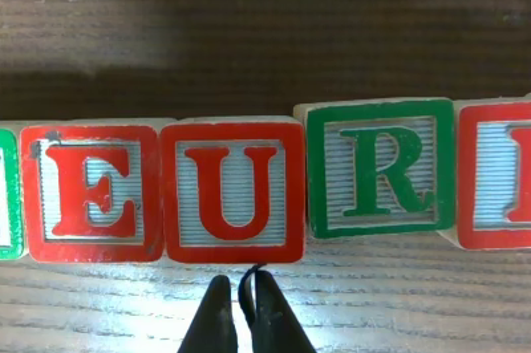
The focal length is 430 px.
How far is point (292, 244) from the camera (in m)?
0.091
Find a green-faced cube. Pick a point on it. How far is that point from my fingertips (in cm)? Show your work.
Where the fingertips would meet: at (231, 314), depth ≈ 9.5 cm
Green-faced cube: at (379, 140), depth ≈ 8.8 cm
Forward = object depth − fingertip depth = 8.8 − 9.5 = -0.7 cm
Right of the fingertips ≈ 3.0 cm
Down from the fingertips ≈ -3.8 cm
Total distance = √(forward² + right² + down²) = √((-0.7)² + 3.0² + (-3.8)²) = 4.9 cm
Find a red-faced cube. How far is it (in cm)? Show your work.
Location: (231, 157)
Edges: (232, 118), (232, 262)
Apparent span = 262 − 118 = 144 px
Real span ≈ 3.0 cm
Depth = focal length × real span / apparent span = 430 × 3.0 / 144 = 9.0 cm
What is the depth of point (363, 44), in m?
0.114
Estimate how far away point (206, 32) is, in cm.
11.6
